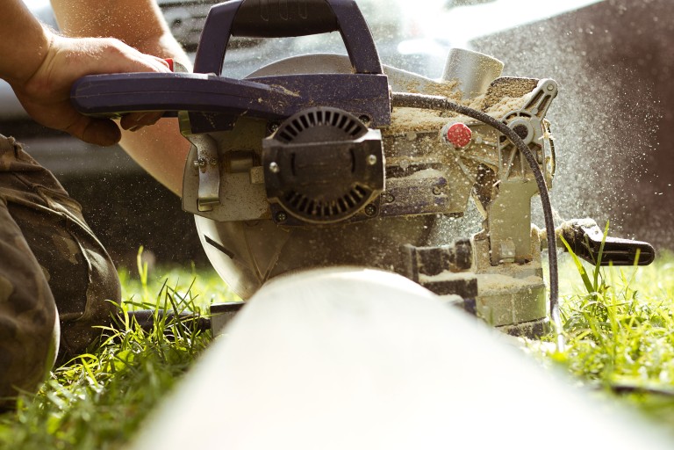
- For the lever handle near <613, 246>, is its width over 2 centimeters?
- Yes.
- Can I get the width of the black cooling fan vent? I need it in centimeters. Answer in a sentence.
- A gripper closing on the black cooling fan vent needs an opening of about 10.9 centimeters.
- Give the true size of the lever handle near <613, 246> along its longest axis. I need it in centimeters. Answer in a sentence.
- Measured end to end, the lever handle near <613, 246> is approximately 11.1 centimeters.
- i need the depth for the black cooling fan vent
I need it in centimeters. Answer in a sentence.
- Along the camera's viewing axis, the black cooling fan vent is 96.4 centimeters out.
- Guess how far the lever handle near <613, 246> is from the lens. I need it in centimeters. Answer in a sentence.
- The lever handle near <613, 246> appears at a camera distance of 117.2 centimeters.
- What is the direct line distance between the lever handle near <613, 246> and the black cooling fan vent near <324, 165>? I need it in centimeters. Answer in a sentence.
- From the lever handle near <613, 246> to the black cooling fan vent near <324, 165> it is 38.9 centimeters.
